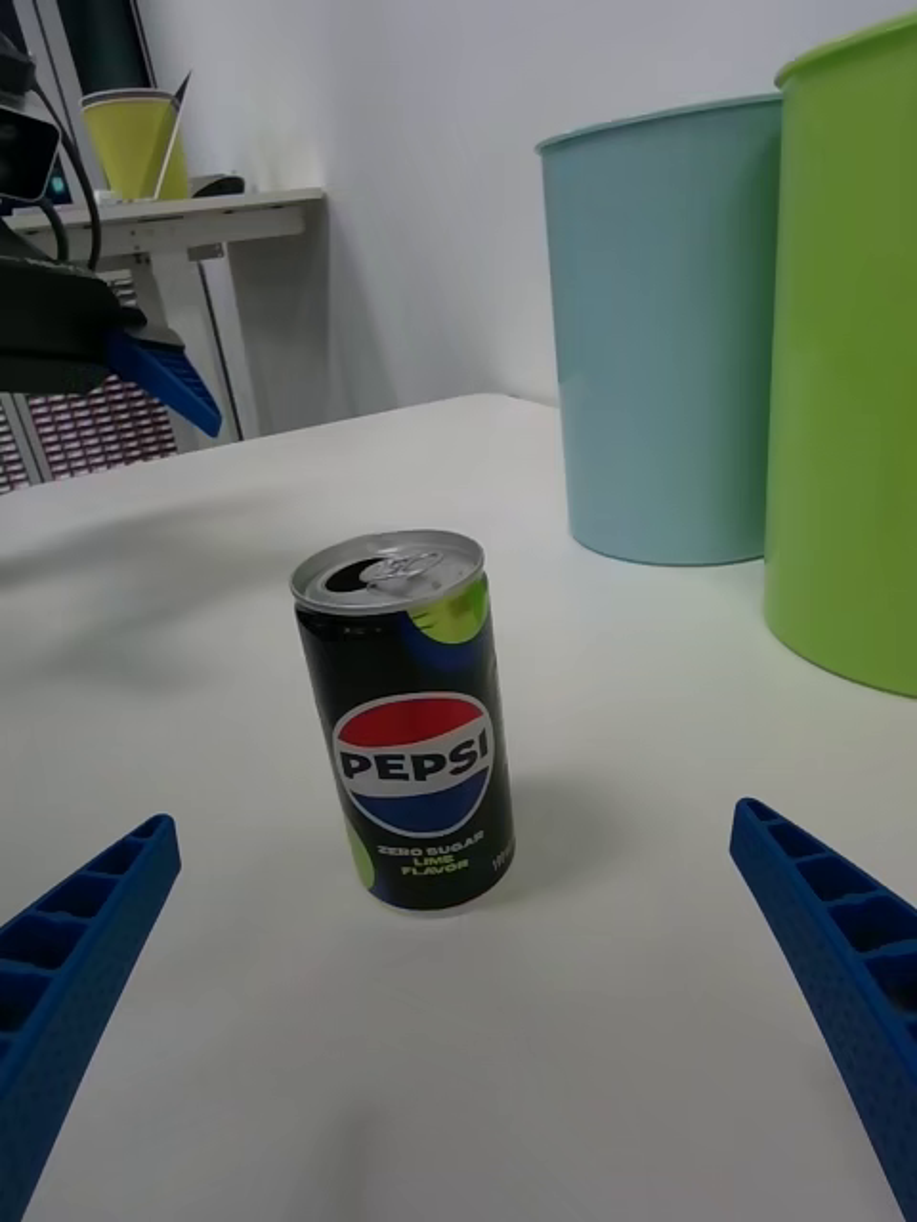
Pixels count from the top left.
What distance is there between the yellow cup at x=132, y=138 and the can at x=402, y=663, in centimetres?
=> Approximately 183.5 centimetres.
Can you estimate how wide the can actually is, in centimetres?
=> Approximately 4.7 centimetres.
Okay, and how long is the can, in centimetres?
=> Approximately 11.0 centimetres.
